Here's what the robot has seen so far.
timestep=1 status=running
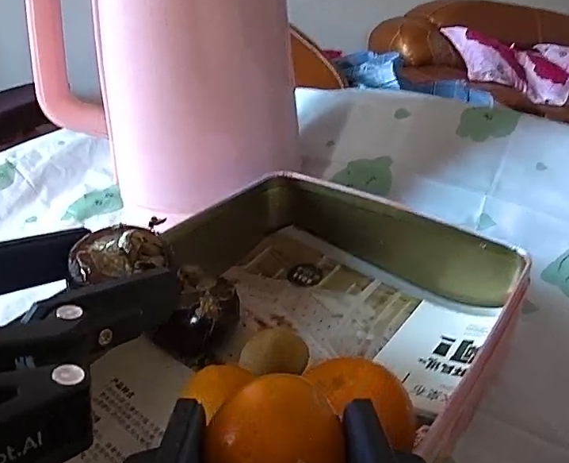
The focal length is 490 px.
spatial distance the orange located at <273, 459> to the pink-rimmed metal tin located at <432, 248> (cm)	16.1
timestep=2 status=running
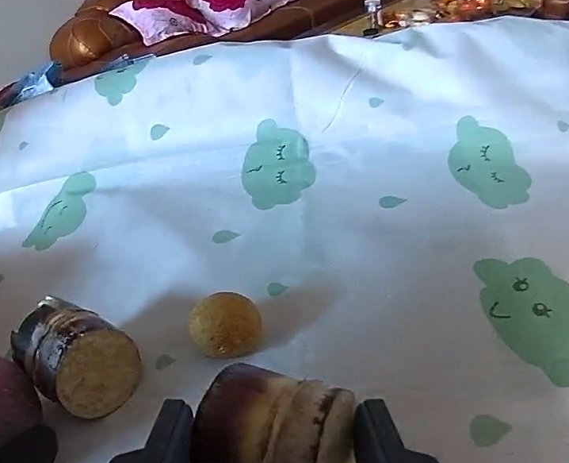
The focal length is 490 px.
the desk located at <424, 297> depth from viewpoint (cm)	18.6
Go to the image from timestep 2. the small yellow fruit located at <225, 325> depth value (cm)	17.2
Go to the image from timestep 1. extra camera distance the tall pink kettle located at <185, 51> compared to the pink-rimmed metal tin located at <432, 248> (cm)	4.2
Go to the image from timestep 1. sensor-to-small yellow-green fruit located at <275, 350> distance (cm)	18.2
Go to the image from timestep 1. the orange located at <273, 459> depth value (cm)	9.8
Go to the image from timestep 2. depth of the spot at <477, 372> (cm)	15.2
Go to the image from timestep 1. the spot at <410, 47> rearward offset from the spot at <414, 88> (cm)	88.4
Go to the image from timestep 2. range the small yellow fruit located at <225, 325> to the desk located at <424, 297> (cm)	7.8
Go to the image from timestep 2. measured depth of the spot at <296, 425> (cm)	10.1
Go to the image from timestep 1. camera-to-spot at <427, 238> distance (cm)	23.4
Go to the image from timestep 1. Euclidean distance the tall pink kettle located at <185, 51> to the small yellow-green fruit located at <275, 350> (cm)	18.9
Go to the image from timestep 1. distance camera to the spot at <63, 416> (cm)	8.2
